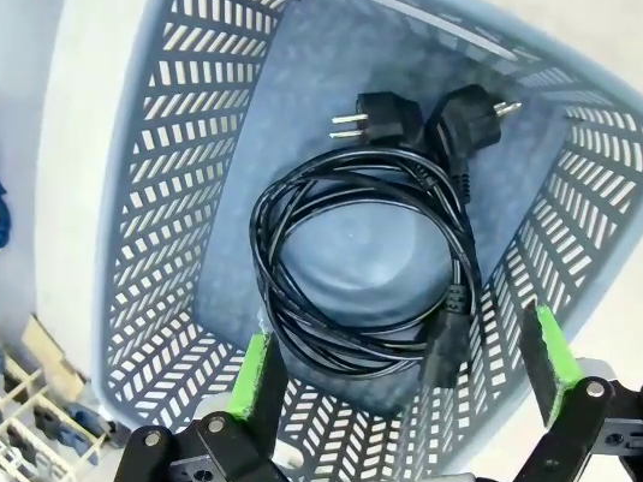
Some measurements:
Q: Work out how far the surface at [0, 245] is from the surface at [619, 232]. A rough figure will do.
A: about 248 cm
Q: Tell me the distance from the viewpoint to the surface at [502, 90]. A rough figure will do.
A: about 24 cm
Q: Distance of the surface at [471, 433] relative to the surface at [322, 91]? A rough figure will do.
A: about 22 cm
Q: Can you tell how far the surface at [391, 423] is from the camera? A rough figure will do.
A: about 34 cm
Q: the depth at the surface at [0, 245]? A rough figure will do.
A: about 185 cm
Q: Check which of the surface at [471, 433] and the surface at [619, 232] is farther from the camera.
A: the surface at [471, 433]
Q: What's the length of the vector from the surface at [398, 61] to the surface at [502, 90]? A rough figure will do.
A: about 7 cm
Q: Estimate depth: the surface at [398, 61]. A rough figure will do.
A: about 25 cm
